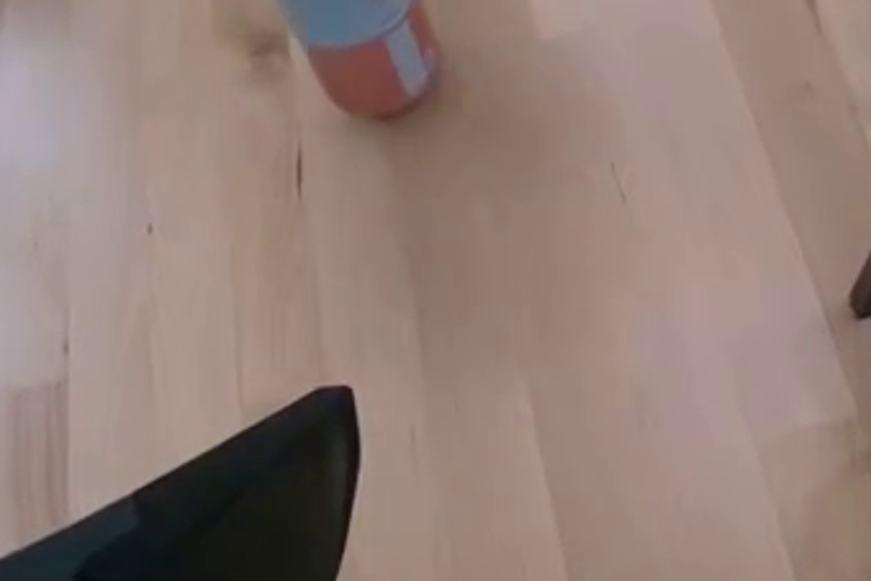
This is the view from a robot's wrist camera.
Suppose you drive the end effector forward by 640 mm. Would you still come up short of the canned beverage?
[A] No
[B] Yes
[A]
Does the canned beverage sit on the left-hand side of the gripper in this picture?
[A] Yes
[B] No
[A]
